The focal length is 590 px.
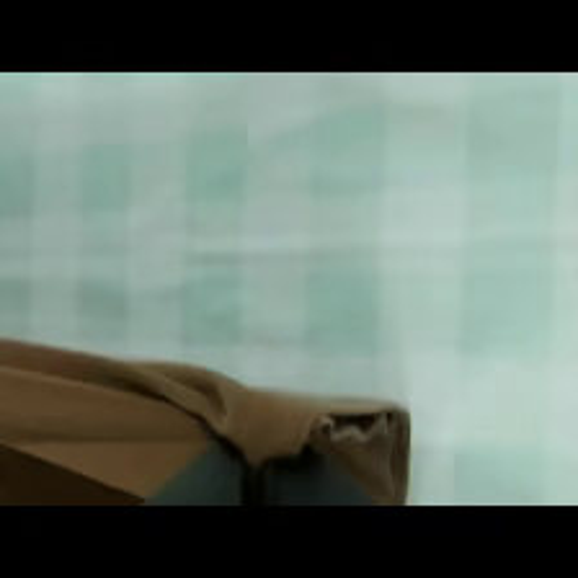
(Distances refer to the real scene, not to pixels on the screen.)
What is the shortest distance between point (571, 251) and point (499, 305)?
0.128 ft

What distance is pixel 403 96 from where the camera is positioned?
0.304 metres

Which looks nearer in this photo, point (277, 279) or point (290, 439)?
point (290, 439)

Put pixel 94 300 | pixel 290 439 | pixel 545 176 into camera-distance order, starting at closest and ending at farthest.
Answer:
pixel 290 439
pixel 545 176
pixel 94 300

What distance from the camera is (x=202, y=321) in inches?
13.93

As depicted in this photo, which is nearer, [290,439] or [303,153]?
[290,439]

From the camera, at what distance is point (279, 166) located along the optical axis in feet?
1.099

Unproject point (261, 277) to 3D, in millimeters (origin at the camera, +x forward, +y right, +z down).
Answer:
(337, 6, -25)

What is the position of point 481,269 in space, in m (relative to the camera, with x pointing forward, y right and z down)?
(0.290, 0.113, -0.025)

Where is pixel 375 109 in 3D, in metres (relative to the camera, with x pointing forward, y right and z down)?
(0.310, 0.065, -0.111)

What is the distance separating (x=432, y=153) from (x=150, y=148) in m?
0.169

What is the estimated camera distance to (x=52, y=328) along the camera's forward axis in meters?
0.400

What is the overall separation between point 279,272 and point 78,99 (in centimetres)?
18.4

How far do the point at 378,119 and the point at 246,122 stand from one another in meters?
0.076

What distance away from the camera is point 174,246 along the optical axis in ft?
1.181

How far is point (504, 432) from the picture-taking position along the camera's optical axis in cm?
28.6

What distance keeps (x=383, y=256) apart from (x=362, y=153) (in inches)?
2.24

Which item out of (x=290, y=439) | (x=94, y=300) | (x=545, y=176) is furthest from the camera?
(x=94, y=300)

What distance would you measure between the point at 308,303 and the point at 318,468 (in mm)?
182

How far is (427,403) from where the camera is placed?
0.986 feet

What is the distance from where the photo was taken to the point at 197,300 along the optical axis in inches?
13.95

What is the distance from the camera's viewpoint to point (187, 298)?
0.357 metres
